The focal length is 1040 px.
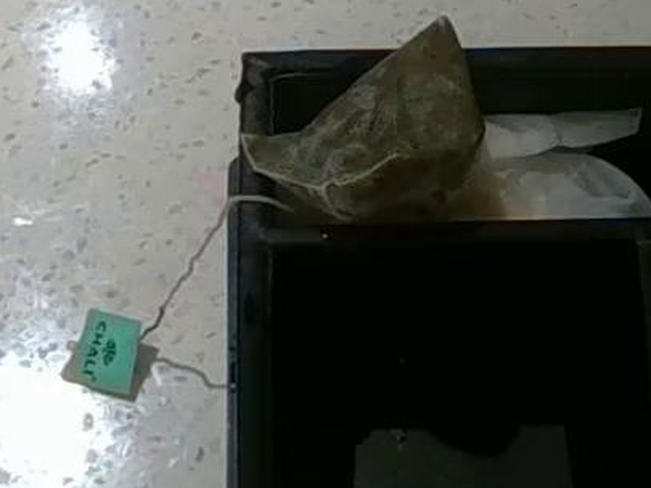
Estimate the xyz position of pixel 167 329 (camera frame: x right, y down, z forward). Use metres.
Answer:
(-0.043, 0.023, 0.286)

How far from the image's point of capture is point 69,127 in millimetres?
311

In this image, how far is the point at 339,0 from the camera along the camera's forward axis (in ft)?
1.090

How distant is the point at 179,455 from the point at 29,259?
71 mm

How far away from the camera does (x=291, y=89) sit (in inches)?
8.46

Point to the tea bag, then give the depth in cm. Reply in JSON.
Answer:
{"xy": [384, 132], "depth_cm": 19.8}

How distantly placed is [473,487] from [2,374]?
4.97 inches

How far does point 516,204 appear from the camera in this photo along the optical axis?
0.223 metres

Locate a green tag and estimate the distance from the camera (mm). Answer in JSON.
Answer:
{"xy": [108, 353], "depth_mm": 276}

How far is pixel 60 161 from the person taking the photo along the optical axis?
306 mm

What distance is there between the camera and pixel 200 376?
28.3 cm

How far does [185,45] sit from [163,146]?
3.7 cm

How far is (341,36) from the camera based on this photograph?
0.327m

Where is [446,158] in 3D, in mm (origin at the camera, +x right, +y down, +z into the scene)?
(23, -17, 198)

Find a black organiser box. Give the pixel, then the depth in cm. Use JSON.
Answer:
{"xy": [243, 472], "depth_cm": 20.0}

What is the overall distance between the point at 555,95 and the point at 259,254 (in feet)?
0.240

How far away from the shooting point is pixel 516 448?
269 mm
